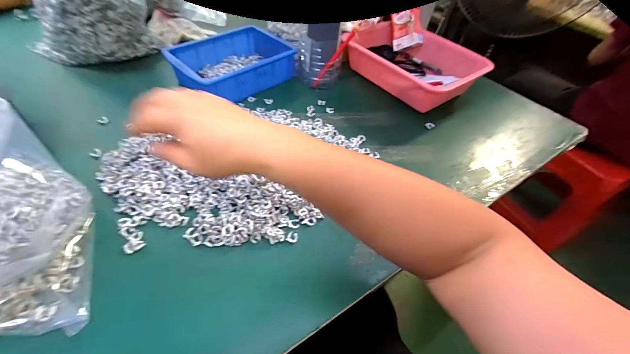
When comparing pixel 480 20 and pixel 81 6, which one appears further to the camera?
pixel 480 20

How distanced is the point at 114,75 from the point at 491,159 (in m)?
0.841

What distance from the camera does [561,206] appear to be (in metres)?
0.971

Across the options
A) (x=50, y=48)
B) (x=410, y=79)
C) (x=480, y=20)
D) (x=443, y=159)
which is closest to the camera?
(x=443, y=159)

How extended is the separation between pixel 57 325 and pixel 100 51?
564 millimetres

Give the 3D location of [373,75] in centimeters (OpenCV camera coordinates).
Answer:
(13.5, -23.2, 62.9)

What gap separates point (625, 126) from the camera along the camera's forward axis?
0.698m

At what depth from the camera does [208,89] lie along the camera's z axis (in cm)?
51.6

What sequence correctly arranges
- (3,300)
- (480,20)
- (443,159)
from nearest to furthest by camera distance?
(3,300) → (443,159) → (480,20)

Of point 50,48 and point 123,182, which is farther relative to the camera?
point 50,48

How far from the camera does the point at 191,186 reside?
1.363ft

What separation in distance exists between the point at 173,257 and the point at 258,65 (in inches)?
15.75

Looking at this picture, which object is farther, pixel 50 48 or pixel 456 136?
pixel 50 48

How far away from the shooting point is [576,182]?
0.875 meters

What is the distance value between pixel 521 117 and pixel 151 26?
3.125 ft

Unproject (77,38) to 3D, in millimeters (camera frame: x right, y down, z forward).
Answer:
(-499, -291, 574)

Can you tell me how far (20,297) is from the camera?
0.298 meters

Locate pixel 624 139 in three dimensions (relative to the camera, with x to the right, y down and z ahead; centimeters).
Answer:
(79.5, -9.8, 70.4)

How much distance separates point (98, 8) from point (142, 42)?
104 mm

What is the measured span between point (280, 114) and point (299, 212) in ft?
0.785

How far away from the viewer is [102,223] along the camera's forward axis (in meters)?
0.375

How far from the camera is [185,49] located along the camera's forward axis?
59.6 cm

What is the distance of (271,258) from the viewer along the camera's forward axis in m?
0.372
